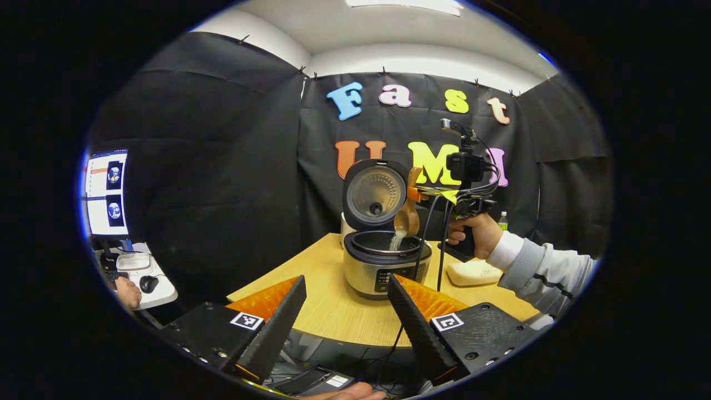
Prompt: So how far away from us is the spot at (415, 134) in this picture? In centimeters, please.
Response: I'd estimate 107.3 cm.

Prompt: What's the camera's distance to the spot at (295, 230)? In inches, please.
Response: I'd say 45.5 in.

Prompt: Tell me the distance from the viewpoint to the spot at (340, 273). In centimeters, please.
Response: It's about 58.6 cm away.

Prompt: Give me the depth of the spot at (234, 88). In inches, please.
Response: It's roughly 24.2 in from the lens.

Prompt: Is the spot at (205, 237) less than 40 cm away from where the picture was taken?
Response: no

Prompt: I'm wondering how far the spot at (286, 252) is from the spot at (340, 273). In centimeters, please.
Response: Around 66.7 cm, point to point.

